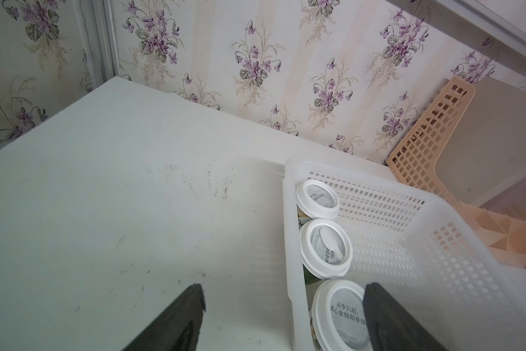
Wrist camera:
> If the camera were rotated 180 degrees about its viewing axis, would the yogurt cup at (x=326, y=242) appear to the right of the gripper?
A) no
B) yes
A
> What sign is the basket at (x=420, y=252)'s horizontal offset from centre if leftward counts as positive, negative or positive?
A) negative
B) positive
A
